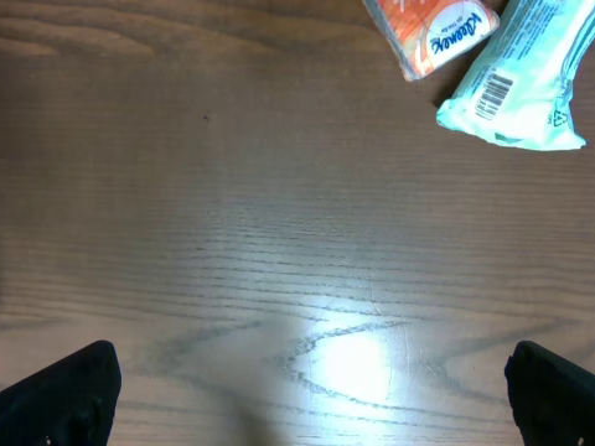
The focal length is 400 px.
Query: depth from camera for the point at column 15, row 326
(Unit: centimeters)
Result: 30.1 centimeters
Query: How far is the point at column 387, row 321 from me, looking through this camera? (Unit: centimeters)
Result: 28.6 centimeters
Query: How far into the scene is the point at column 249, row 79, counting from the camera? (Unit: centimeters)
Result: 25.1 centimeters
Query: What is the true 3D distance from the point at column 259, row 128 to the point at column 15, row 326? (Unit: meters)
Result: 0.234 meters
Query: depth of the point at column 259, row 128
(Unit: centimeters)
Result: 25.8 centimeters
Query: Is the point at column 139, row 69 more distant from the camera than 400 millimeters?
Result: no
